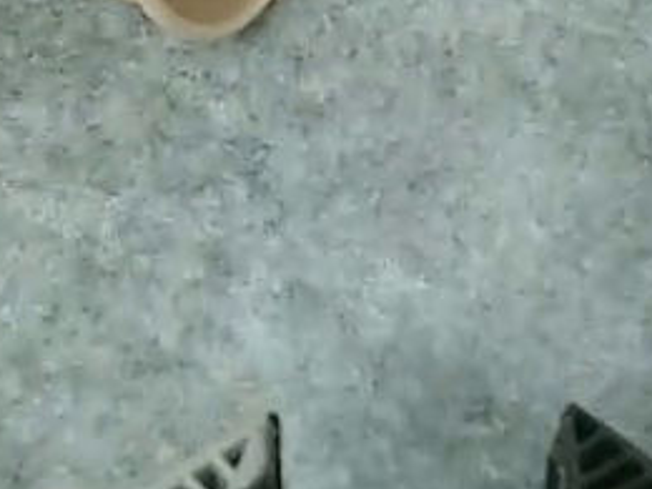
(1) how far point <520, 141> from point <372, 48>
a. 0.014 meters
b. 0.031 meters
Solution: b.
(2) Please tell me the depth of point <161, 174> as seen from the camera.
a. 0.192 meters
b. 0.351 meters
Solution: a.
(3) Estimate the distance from the camera to point <1, 126>.
a. 0.092 meters
b. 0.197 meters
c. 0.421 meters
d. 0.898 meters
Solution: b.
(4) From this vantage point, how far off is point <618, 184>?
a. 0.185 meters
b. 0.333 meters
c. 1.078 meters
d. 0.599 meters
Solution: a.
(5) What's the 3D distance point <505, 89> to point <161, 174>?
a. 0.060 meters
b. 0.040 meters
Solution: a.
(6) Estimate how far from the lens point <505, 89> is.
a. 0.023 meters
b. 0.193 meters
c. 0.094 meters
d. 0.046 meters
Solution: b.
(7) Estimate how far from the lens point <520, 141> is.
a. 0.189 meters
b. 0.341 meters
Solution: a.
